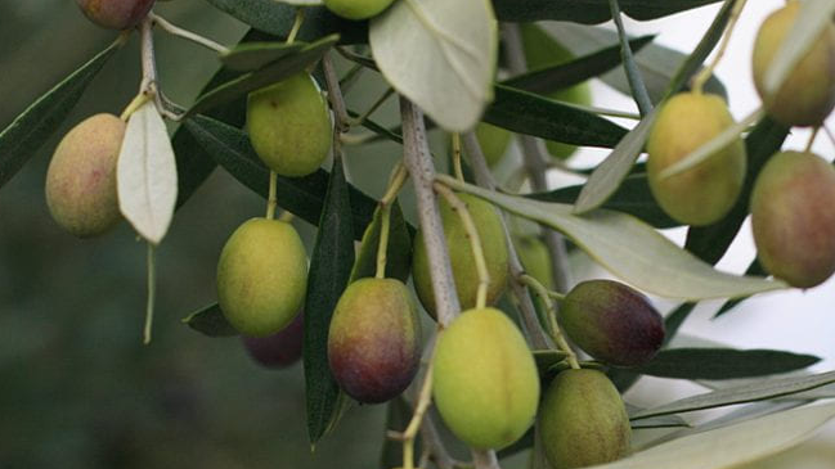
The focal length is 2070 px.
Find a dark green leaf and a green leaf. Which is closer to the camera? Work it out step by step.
Dark green leaf: pixel (324, 301), depth ≈ 37.8 cm
Green leaf: pixel (706, 450), depth ≈ 30.4 cm
Comparison: 30.4 < 37.8
Closer: green leaf
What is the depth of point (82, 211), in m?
0.350
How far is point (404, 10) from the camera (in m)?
0.325
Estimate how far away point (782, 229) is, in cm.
29.3
